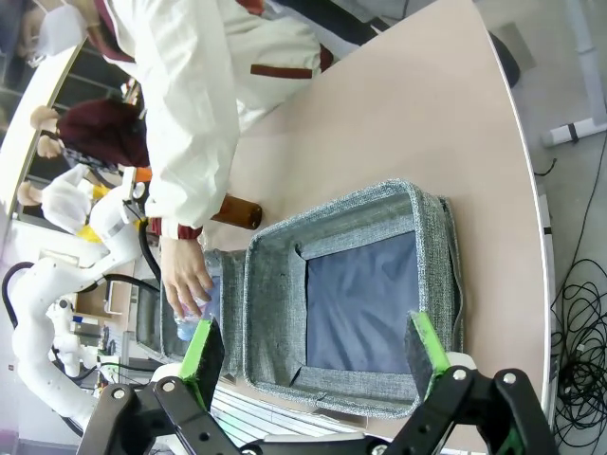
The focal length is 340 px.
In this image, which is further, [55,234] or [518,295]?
[55,234]

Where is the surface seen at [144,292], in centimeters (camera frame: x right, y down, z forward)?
(-51.2, 18.4, 101.1)

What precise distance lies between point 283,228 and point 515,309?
0.301 meters

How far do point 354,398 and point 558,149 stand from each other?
1.211m

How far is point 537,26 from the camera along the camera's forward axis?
1.067 metres

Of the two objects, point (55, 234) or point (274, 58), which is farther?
point (55, 234)

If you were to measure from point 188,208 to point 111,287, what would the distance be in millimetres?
2284

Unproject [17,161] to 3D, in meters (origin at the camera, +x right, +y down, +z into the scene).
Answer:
(-4.179, -1.073, 3.639)

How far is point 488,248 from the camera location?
315mm

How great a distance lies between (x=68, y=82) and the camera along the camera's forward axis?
387.5cm

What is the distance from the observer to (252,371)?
0.455 metres

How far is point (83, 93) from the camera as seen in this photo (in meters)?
4.059

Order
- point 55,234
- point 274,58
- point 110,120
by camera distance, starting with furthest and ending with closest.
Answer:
point 55,234
point 110,120
point 274,58

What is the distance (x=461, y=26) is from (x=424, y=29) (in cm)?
6.7

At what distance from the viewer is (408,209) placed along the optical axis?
373 millimetres

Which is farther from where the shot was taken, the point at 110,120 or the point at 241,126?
the point at 110,120

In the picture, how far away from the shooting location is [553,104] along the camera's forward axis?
40.16 inches

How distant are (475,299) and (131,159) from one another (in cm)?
207.6

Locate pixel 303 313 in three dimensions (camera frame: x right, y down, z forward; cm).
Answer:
(0.0, 11.6, 50.0)

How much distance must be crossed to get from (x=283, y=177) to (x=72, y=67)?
17.420ft

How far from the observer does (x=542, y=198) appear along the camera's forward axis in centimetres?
101.7

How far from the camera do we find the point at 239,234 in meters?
0.717

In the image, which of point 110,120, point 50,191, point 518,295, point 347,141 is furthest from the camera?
point 50,191
